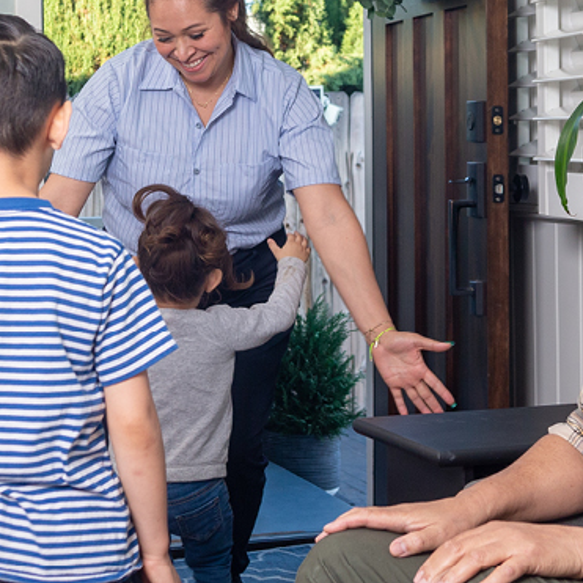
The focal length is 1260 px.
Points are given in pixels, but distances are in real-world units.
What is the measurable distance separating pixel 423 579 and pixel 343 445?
359 cm

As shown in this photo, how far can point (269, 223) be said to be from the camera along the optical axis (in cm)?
270

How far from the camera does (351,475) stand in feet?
15.5

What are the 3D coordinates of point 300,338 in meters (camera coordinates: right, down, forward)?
(0.03, 0.17, 4.70)

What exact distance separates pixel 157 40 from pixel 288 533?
1.80m

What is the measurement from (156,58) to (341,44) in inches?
186

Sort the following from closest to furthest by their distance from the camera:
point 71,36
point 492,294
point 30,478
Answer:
1. point 30,478
2. point 492,294
3. point 71,36

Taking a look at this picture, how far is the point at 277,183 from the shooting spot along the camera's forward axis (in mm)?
2700

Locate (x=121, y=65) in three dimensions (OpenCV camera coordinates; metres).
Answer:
(-0.35, -0.46, 2.54)

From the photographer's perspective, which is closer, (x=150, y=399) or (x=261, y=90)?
(x=150, y=399)

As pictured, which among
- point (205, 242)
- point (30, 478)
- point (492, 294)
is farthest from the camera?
point (492, 294)

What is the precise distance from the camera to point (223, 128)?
2563 millimetres

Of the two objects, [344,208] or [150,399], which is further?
[344,208]

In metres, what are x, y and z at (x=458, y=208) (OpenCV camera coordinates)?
(0.40, -0.20, 3.04)

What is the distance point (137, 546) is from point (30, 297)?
0.33 meters

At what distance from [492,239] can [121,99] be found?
0.94 metres

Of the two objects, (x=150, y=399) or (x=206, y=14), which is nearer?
(x=150, y=399)

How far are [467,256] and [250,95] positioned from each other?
79cm

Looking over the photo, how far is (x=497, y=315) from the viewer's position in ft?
9.68

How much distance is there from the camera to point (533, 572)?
146 cm

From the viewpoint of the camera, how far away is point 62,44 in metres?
6.25

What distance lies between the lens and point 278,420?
181 inches

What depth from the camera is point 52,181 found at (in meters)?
2.57
